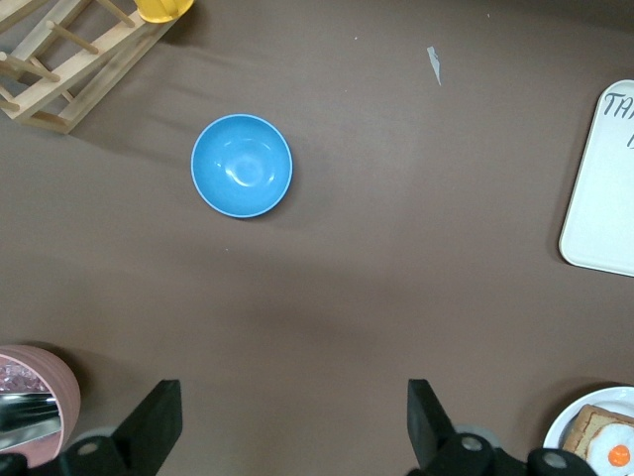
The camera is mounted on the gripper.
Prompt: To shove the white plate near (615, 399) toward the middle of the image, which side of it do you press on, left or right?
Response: Right

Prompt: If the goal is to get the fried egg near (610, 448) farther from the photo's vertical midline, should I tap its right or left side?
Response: Left

